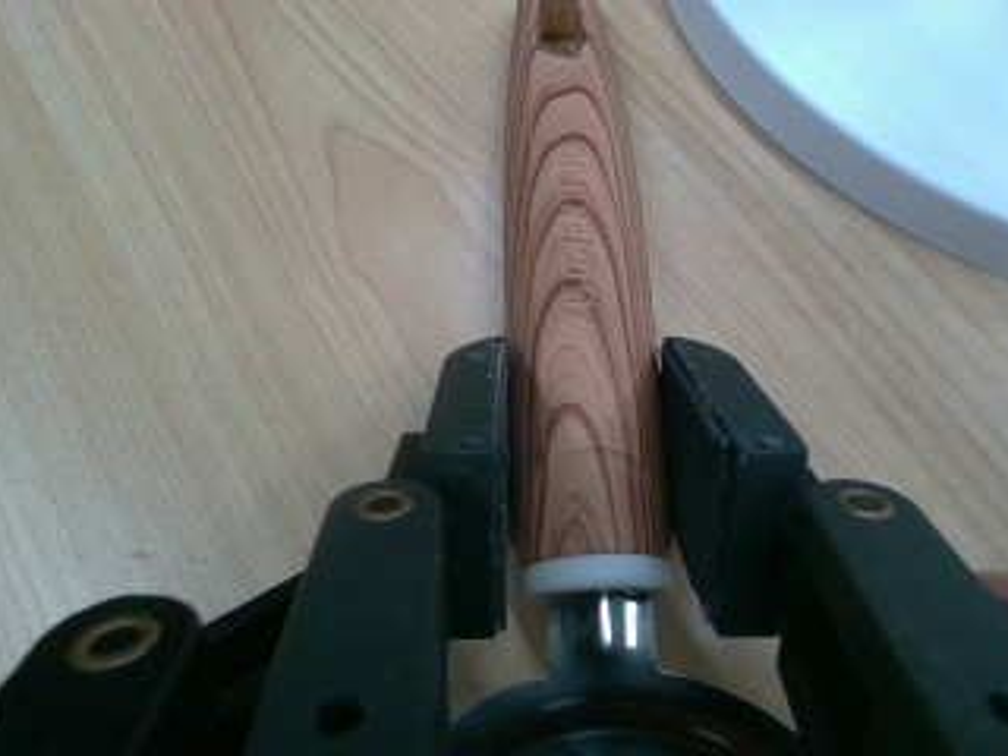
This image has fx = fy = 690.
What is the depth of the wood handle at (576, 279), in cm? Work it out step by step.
Actual size ≈ 2.0 cm
Edges: (509, 282), (648, 276)
Size in the image = √((648 − 509)² + (282 − 276)²) = 139 px
Depth = focal length × actual size / size in the image = 690 × 2.0 / 139 = 9.9 cm
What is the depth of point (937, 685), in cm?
4.9
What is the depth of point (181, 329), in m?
0.120
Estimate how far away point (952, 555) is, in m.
0.062
